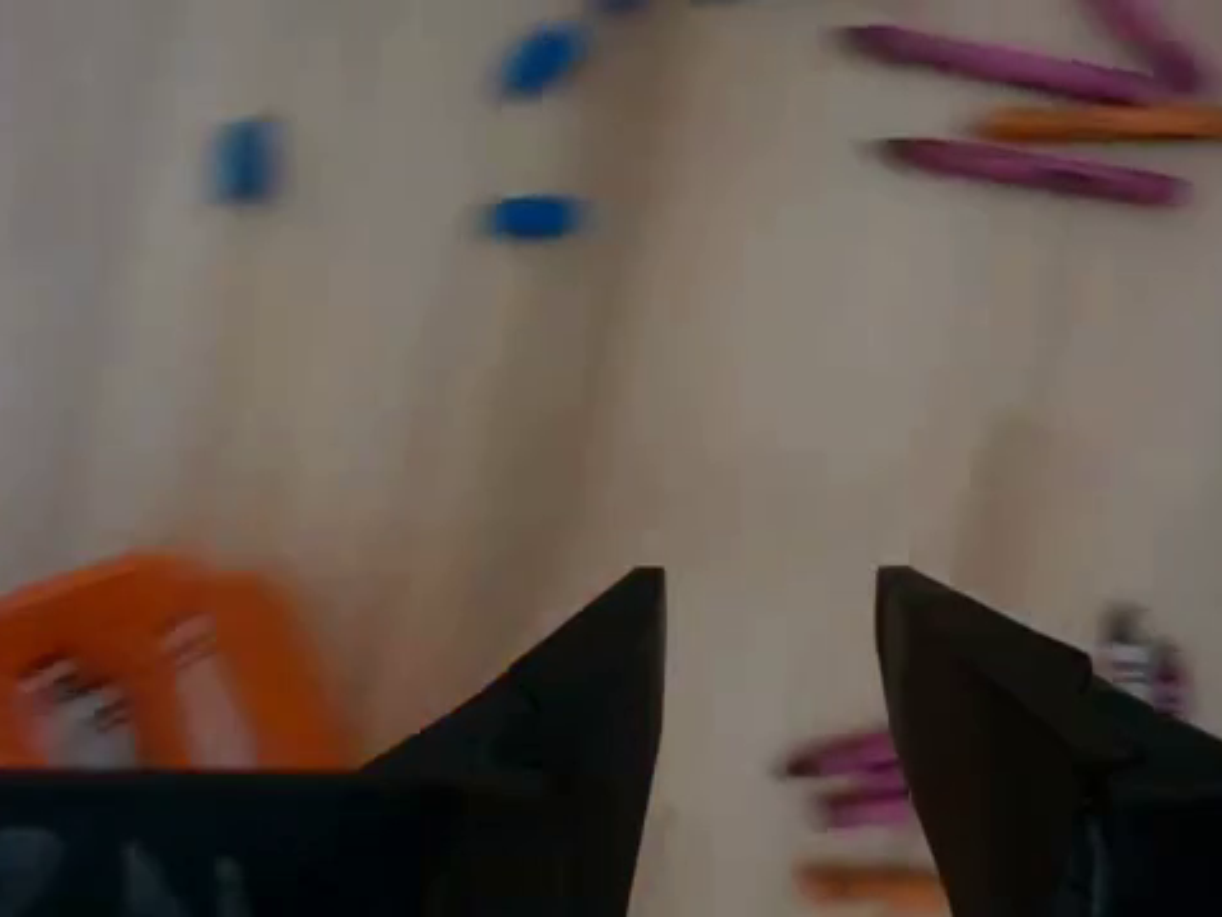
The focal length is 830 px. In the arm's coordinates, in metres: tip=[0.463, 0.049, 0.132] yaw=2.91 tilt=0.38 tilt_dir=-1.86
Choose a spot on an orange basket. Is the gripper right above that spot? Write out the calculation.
Orange basket: pixel (171, 632)
Going straight down, the gripper lands at: (737, 548)
Gap right in the picture ≈ -0.156 m
Gap up in the picture ≈ -0.022 m
Picture right, in the arm's axes = (cos(yaw), sin(yaw)) = (cos(2.91), sin(2.91)) = (-0.973, 0.230)
Picture up, in the arm's axes = (-sin(yaw), cos(yaw)) = (-0.230, -0.973)
Move = gap right · picture right + gap up · picture up = -0.156 · (-0.973, 0.230) + (-0.022) · (-0.230, -0.973) = (0.157, -0.014) m
Target = tip + move = (0.463, 0.049) + (0.157, -0.014) = (0.620, 0.035) m
Length of the move = √(0.157² + (-0.014)²) = 0.158 m
Lined up (within 0.02 m)? 0.158 ≥ 0.02, so no
